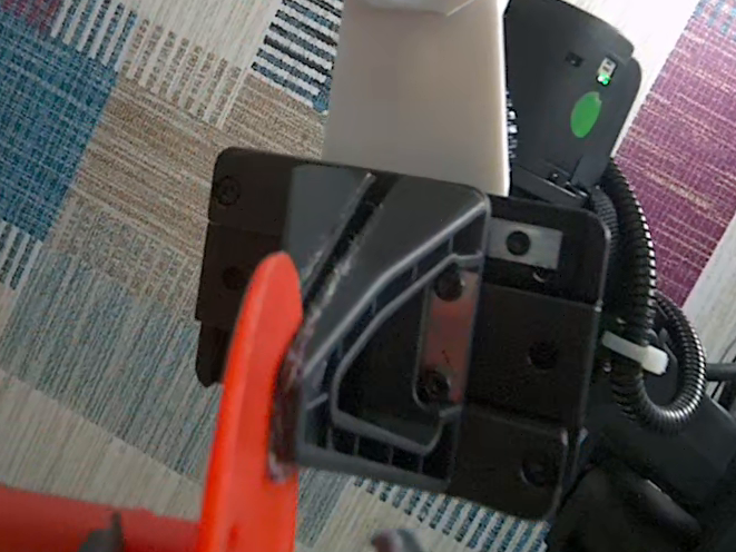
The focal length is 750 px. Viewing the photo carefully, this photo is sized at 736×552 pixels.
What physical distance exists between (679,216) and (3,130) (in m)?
0.697

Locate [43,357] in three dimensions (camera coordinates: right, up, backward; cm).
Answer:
(-35.7, -8.1, -79.8)

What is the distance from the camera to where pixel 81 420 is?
2.684ft

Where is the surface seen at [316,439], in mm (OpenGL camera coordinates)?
(-10, -25, -132)

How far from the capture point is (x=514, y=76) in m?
0.256

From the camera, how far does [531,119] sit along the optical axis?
0.260m

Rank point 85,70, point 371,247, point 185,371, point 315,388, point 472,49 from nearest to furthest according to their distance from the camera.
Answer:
point 315,388
point 371,247
point 472,49
point 85,70
point 185,371

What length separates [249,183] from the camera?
0.196 meters

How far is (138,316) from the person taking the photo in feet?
2.597

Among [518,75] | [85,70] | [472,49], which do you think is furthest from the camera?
[85,70]

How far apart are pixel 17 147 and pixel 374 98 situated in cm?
66.3

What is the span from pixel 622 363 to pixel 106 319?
61.3cm

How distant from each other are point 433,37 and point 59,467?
0.782 meters

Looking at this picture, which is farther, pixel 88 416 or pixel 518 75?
pixel 88 416

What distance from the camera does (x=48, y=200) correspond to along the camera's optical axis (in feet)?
2.474

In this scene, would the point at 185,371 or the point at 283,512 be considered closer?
the point at 283,512

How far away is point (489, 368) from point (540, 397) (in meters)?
0.013

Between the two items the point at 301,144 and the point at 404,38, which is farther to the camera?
the point at 301,144

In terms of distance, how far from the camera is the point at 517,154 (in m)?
0.260

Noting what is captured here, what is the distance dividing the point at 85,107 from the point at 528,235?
0.648 metres

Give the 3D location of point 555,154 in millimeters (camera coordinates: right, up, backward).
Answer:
(62, 41, -268)

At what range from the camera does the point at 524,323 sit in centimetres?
19.5

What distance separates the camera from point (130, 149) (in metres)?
0.745
